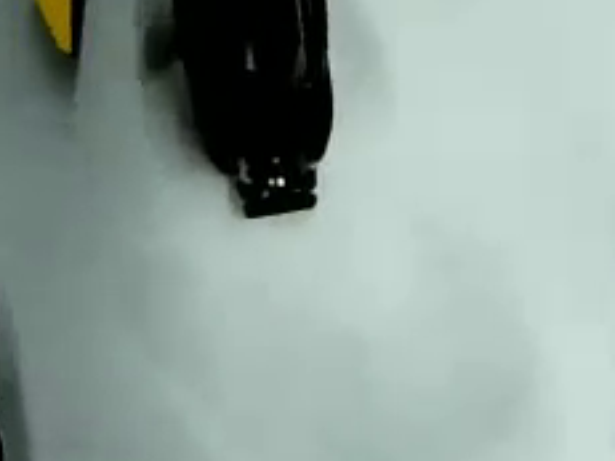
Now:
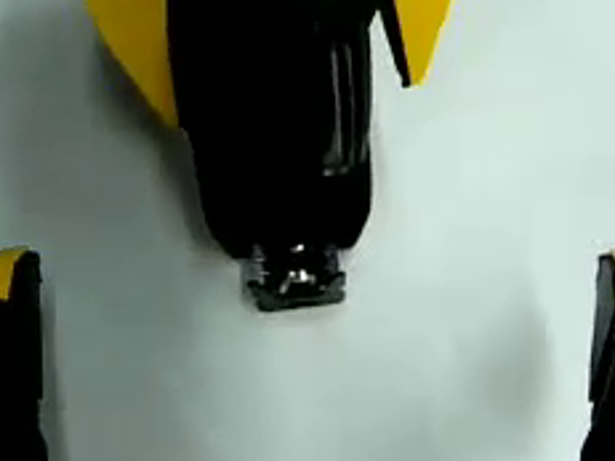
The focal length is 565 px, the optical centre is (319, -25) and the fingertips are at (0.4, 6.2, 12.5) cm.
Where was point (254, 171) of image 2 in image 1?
[239, 96]
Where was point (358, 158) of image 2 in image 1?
[320, 74]
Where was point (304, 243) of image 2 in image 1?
[283, 161]
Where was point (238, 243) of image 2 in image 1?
[226, 158]
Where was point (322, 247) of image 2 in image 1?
[295, 158]
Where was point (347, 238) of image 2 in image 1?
[315, 150]
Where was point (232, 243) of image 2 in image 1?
[221, 158]
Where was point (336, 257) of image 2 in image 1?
[307, 166]
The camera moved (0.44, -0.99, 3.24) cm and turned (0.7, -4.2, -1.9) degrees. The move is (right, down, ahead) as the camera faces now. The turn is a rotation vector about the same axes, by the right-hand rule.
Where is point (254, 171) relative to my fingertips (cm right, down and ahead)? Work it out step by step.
Match in image 1: (239, 96)
Lens distortion: too large to triangulate
Estimated depth ≈ 13.0 cm
Right of the camera ≈ -1.6 cm
Down from the camera ≈ 4.7 cm
From the fingertips = (right, down, depth) − fingertips = (-1.6, 4.7, 13.0) − (0.4, 6.2, 12.5) = (-2.0, -1.5, 0.5) cm
Is that point where the fingertips would close? maybe
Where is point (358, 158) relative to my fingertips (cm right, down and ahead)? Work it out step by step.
Match in image 1: (320, 74)
Lens distortion: too large to triangulate
Estimated depth ≈ 13.2 cm
Right of the camera = (x − centre x) × depth ÷ focal length = (358 − 319) × 13.2 ÷ 565 = 0.9 cm
Down from the camera = (y − centre y) × depth ÷ focal length = (158 − (-25)) × 13.2 ÷ 565 = 4.3 cm
From the fingertips = (right, down, depth) − fingertips = (0.9, 4.3, 13.2) − (0.4, 6.2, 12.5) = (0.5, -1.9, 0.7) cm
Is that point where the fingertips would close? maybe
